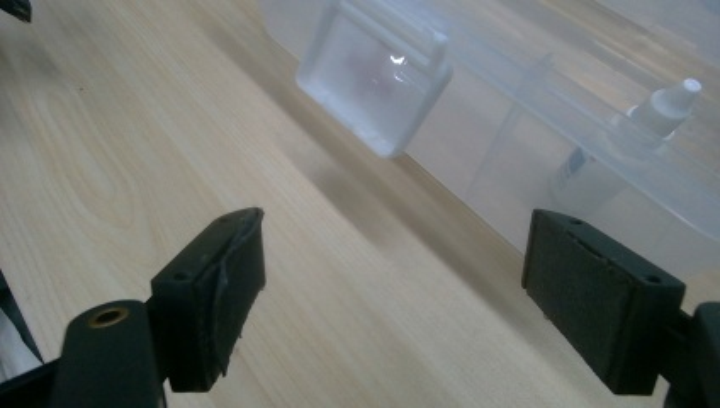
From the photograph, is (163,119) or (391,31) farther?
(163,119)

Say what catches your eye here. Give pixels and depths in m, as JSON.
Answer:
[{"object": "bottle", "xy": [671, 106], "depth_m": 0.144}]

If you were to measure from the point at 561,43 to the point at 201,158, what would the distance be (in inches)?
10.26

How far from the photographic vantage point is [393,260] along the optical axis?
197mm

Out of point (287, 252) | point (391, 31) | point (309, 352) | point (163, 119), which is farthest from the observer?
point (163, 119)

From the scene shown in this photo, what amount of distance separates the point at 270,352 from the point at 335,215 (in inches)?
3.07

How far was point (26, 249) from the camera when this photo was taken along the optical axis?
7.95 inches

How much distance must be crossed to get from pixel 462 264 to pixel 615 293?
12.7 cm

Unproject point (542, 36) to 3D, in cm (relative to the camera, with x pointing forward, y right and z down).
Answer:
(26.8, 13.4, -12.2)

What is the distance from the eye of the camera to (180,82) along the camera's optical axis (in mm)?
253

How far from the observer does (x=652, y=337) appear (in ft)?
0.218

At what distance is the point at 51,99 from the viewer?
0.247m

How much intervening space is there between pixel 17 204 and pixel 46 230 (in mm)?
28

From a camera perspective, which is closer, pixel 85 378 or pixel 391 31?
pixel 85 378

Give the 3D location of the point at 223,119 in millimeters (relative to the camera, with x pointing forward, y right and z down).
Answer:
(238, -88, -54)

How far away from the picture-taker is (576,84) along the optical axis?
248mm

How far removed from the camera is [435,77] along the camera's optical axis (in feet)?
0.459

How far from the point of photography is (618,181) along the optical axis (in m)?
0.126
